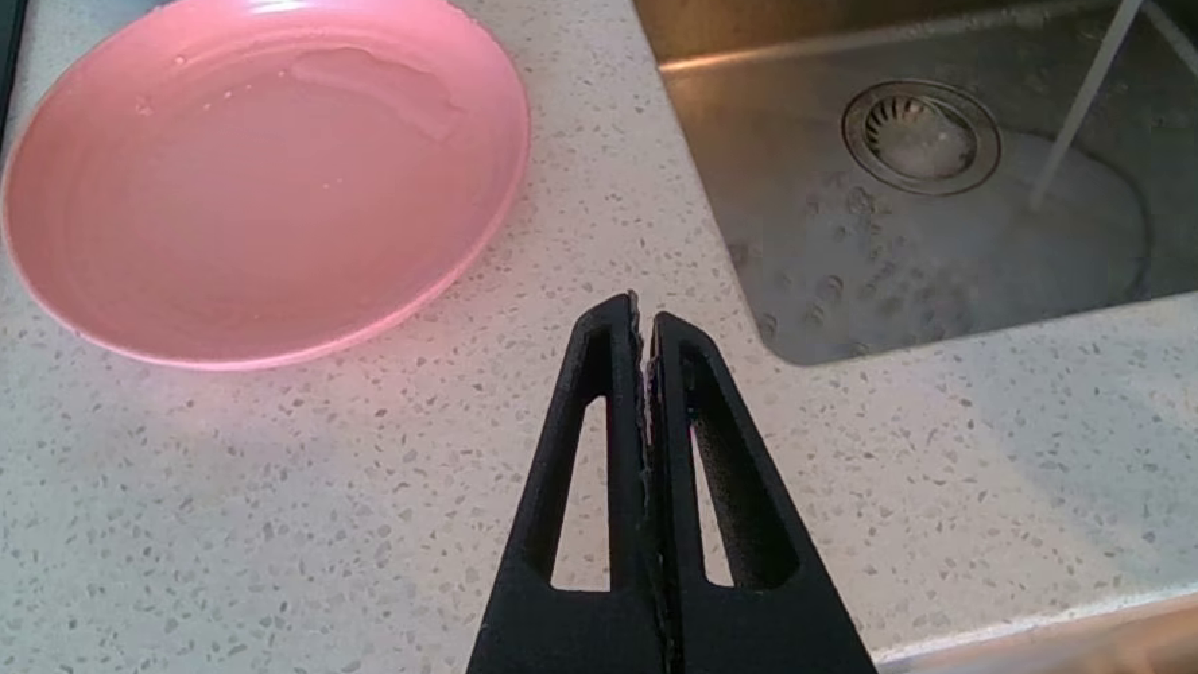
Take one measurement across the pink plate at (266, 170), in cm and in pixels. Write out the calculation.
Actual size ≈ 20.3 cm
Opposite edges: (13, 255), (522, 86)
Apparent size = sqrt((522 - 13)^2 + (255 - 86)^2) = 536 px
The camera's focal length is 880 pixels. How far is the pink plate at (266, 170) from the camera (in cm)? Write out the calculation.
Distance from the camera = focal length * actual size / apparent size = 880 * 20.3 / 536 = 33.3 cm
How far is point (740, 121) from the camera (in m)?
0.683
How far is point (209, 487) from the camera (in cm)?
29.1
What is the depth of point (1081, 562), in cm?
26.7
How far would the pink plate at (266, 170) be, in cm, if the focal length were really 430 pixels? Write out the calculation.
Distance from the camera = focal length * actual size / apparent size = 430 * 20.3 / 536 = 16.3 cm
